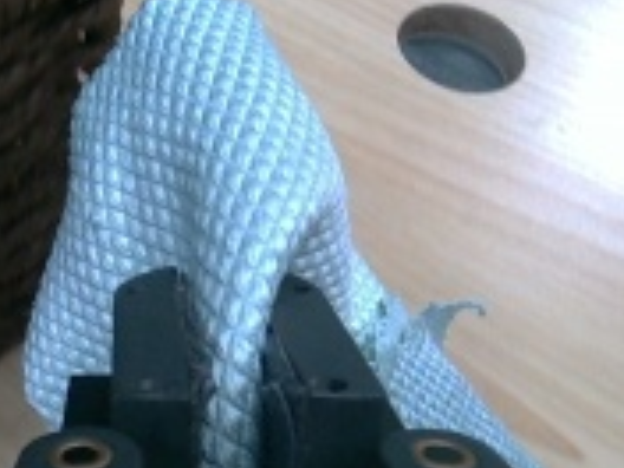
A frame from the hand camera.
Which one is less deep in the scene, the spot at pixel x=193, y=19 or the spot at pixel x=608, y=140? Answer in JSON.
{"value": "spot at pixel x=193, y=19"}
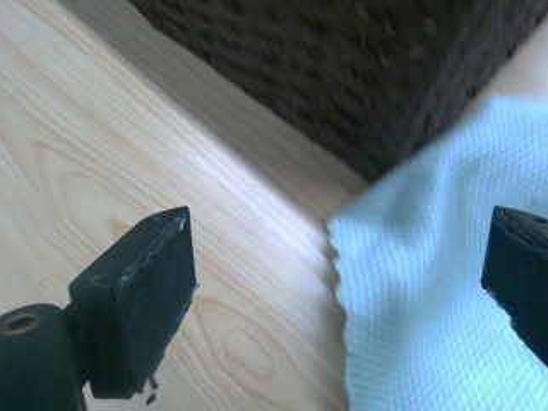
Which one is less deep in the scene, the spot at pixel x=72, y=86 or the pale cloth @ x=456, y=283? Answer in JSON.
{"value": "pale cloth @ x=456, y=283"}
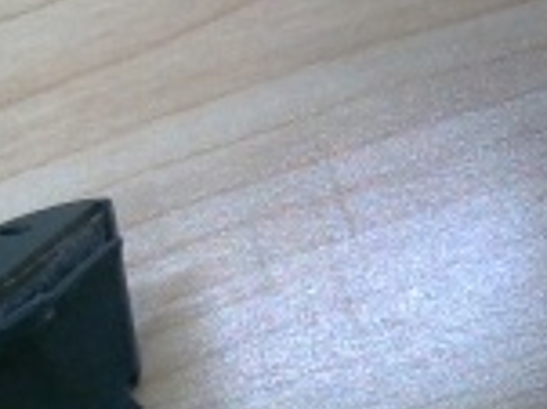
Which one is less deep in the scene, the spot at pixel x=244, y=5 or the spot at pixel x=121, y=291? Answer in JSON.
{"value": "spot at pixel x=121, y=291"}
